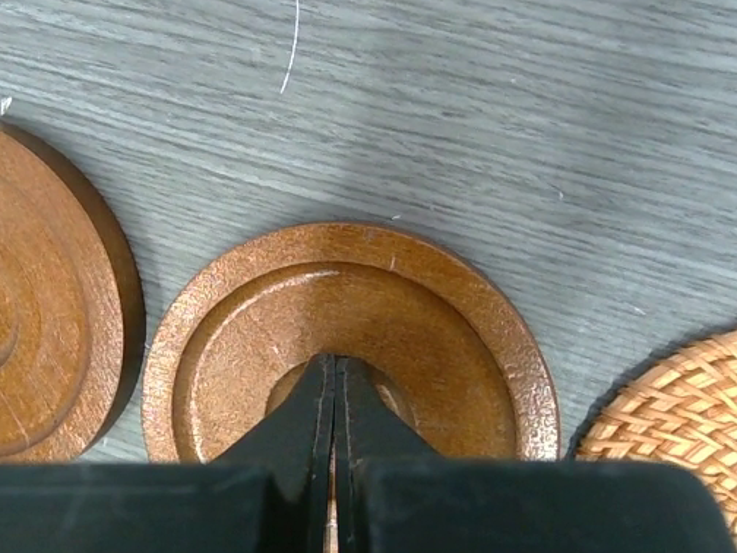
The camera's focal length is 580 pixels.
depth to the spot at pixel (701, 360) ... 13.5 cm.
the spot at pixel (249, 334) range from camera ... 14.8 cm.
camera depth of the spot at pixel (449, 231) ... 14.3 cm.
